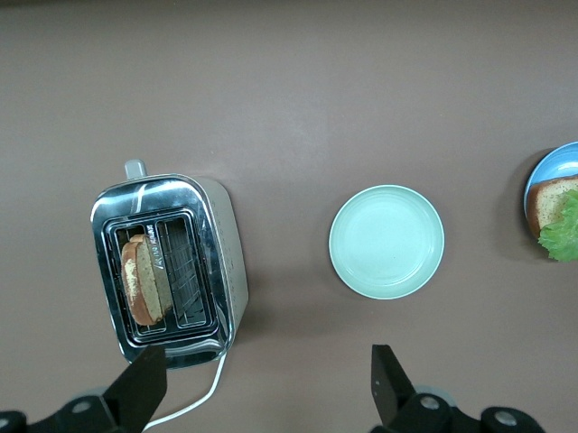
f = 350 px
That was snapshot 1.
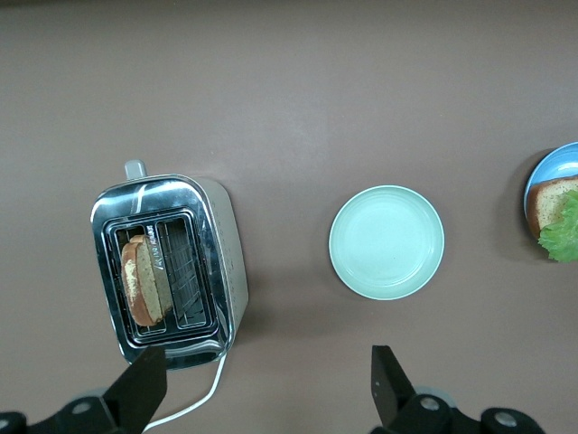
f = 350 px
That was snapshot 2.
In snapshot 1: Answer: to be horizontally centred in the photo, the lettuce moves left.
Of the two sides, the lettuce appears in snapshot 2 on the right.
